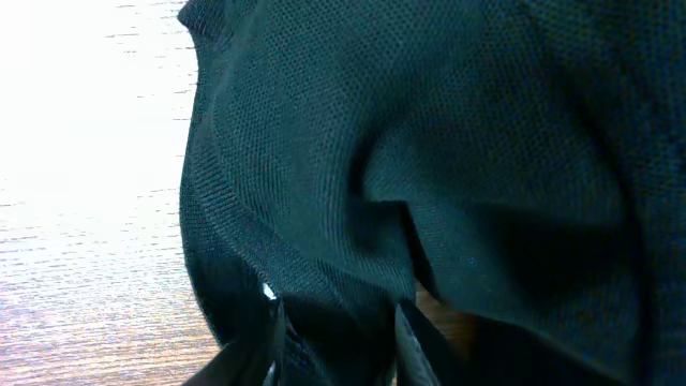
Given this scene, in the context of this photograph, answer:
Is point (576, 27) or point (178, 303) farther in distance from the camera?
point (178, 303)

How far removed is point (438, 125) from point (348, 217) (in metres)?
0.028

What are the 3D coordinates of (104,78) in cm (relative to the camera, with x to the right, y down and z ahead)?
(-7.6, -3.6, 10.9)

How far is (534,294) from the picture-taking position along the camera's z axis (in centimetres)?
8.5

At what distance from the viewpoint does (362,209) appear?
8.4 centimetres

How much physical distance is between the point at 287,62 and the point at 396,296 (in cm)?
6.4

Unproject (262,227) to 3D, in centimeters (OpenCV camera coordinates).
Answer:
(-2.2, 0.9, 9.3)

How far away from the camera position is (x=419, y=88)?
70 millimetres

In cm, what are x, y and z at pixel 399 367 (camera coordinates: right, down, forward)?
(1.4, 4.5, 9.0)

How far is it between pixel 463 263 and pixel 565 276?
0.075 feet

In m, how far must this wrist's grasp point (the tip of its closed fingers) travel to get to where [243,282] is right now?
0.033

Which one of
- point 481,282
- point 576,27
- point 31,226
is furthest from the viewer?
point 31,226

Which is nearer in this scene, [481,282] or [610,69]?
[610,69]

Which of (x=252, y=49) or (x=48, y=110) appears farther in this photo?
(x=48, y=110)

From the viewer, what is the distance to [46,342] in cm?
12.0

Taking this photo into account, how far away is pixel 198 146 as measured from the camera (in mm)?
91

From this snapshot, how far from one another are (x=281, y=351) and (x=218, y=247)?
1.38 inches

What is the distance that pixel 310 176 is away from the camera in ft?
0.252

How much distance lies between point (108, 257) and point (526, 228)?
0.129 meters

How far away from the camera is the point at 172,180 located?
0.377ft

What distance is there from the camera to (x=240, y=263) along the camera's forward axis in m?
0.105

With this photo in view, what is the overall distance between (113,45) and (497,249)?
128 millimetres

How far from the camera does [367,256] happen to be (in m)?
0.085

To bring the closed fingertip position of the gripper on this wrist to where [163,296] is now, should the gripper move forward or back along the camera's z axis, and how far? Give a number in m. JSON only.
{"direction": "forward", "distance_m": 0.025}

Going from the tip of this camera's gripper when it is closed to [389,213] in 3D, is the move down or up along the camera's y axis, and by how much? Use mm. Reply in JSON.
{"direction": "up", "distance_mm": 28}

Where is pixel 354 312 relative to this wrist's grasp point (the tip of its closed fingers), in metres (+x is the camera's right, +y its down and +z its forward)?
(0.004, -0.001, 0.001)

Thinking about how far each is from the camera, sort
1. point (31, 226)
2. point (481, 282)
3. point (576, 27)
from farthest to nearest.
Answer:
point (31, 226) > point (481, 282) > point (576, 27)
